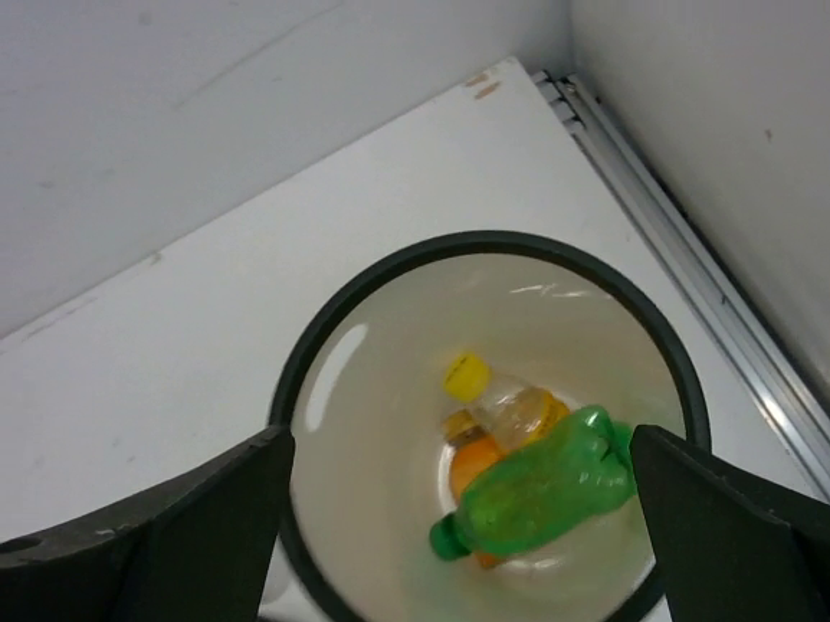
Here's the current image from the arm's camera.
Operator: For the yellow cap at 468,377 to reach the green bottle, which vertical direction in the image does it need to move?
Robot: Down
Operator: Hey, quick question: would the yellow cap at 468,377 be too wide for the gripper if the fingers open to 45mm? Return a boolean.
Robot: False
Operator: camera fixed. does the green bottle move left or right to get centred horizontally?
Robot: Left
